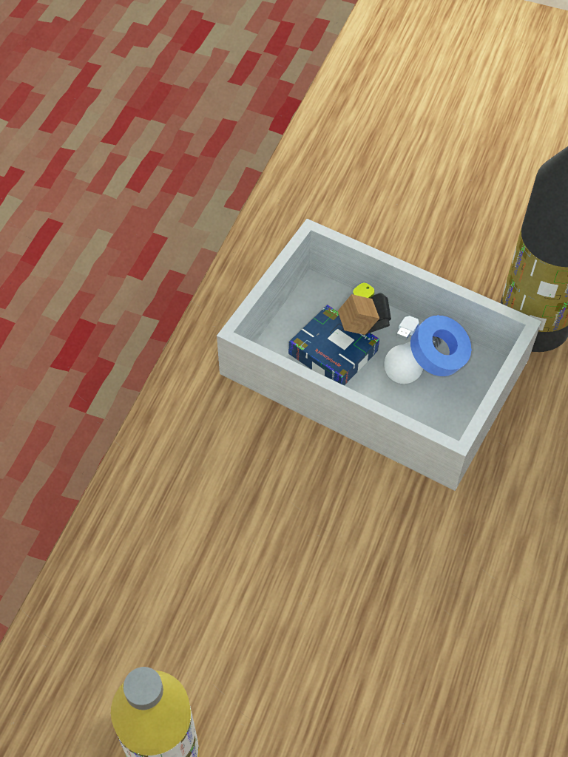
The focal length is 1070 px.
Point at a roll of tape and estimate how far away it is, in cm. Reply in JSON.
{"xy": [452, 340], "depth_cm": 120.9}
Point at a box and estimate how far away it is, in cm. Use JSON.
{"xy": [332, 347], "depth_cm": 122.5}
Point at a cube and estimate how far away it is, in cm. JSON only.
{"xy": [358, 314], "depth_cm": 118.5}
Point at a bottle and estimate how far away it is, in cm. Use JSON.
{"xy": [154, 716], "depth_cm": 85.0}
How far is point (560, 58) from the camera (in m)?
1.55
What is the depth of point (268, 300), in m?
1.24
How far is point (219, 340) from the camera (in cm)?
118.1
